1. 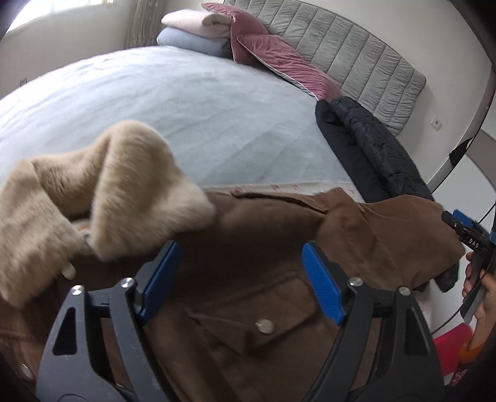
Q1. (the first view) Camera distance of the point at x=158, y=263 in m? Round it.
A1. roughly 0.08 m

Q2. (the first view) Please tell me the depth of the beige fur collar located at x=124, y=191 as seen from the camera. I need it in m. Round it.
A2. roughly 0.13 m

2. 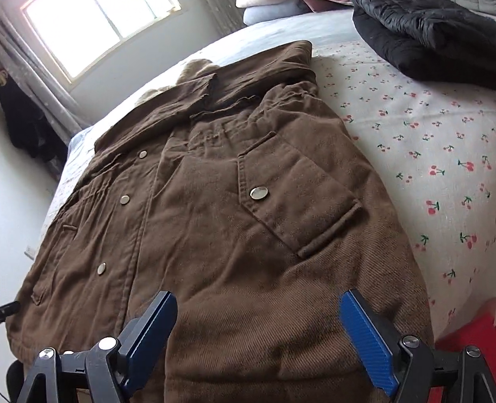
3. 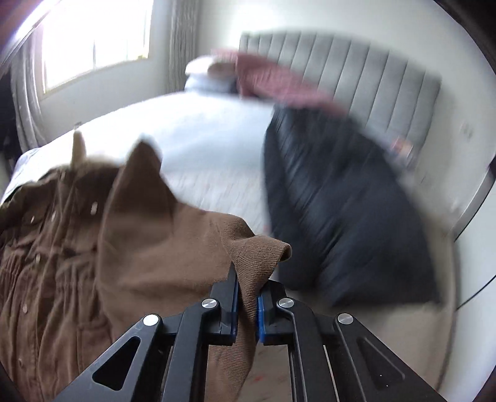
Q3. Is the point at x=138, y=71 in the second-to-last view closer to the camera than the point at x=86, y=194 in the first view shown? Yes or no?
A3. no

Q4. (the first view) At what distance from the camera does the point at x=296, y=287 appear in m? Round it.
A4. roughly 0.17 m

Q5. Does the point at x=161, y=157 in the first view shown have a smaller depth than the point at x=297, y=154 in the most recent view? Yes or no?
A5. yes

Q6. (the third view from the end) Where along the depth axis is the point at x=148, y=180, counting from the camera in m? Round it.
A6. roughly 0.14 m

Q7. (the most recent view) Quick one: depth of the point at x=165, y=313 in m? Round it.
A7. roughly 0.18 m

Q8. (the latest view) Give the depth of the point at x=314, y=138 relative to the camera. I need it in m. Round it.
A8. roughly 0.39 m

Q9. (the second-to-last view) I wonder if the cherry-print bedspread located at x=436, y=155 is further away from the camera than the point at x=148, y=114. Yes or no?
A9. no

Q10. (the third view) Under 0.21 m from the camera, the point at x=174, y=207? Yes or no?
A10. no

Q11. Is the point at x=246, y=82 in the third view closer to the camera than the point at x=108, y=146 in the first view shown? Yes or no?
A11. no

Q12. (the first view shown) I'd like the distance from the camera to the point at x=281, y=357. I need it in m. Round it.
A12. roughly 0.13 m

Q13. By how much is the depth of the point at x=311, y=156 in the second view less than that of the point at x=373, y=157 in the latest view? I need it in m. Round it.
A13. 0.16 m

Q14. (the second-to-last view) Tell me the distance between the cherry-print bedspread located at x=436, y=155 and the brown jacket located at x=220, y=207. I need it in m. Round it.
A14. roughly 0.21 m

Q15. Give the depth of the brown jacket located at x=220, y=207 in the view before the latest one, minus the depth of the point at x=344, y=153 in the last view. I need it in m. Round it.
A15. -0.14 m

